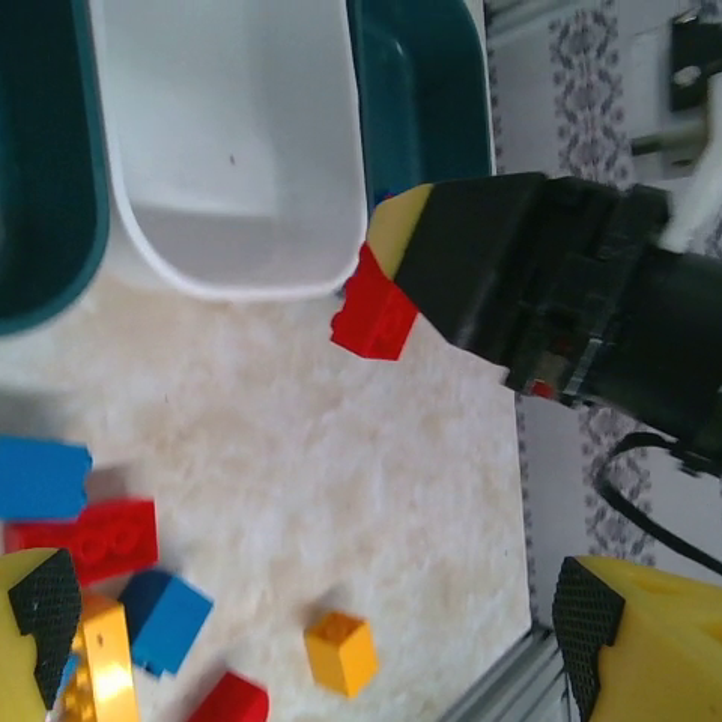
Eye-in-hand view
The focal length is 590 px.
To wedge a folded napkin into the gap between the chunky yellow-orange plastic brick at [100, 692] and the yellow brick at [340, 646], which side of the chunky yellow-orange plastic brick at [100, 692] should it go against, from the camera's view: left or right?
Right.
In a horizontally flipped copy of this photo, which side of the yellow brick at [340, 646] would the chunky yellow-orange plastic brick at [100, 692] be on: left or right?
Right.
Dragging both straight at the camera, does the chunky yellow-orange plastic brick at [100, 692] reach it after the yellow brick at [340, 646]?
No.
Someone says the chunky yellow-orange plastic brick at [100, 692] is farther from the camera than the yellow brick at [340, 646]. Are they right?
No.
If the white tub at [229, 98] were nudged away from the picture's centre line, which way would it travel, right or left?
Left.
